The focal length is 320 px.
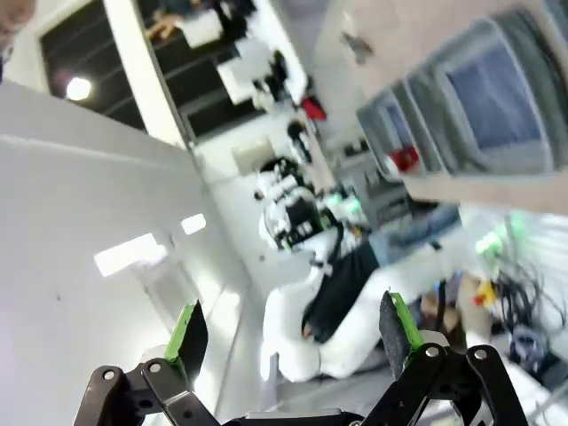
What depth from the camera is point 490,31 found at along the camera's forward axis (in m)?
0.333

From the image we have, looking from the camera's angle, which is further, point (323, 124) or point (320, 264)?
point (323, 124)

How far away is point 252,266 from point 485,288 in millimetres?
5529

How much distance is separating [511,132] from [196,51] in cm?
666.4

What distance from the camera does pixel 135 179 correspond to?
11.097 ft

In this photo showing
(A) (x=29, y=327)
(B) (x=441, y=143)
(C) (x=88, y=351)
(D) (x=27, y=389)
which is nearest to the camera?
(B) (x=441, y=143)

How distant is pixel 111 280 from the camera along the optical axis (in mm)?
2203

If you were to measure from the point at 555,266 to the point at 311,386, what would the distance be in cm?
396.9

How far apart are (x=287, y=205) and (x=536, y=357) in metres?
0.869

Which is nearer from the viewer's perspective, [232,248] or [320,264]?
[320,264]

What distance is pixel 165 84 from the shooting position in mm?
5819

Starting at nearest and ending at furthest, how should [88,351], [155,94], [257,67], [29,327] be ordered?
[29,327], [88,351], [257,67], [155,94]

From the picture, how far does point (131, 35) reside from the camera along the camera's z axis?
5.123 metres

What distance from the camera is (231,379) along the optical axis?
3.179 metres

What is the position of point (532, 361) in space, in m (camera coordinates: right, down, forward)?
(0.758, 0.420, 0.695)

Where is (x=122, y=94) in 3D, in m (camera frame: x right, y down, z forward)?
(-2.958, -2.379, 5.277)

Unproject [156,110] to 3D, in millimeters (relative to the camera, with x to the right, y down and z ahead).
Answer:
(-2278, -2050, 5476)

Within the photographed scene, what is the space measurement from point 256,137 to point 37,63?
464.5cm

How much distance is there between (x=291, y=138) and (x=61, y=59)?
554.4 cm

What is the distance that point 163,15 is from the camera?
484.4 centimetres

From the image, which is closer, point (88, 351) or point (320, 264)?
point (320, 264)

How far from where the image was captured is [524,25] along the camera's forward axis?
25.9 cm

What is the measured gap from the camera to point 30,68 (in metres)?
4.074
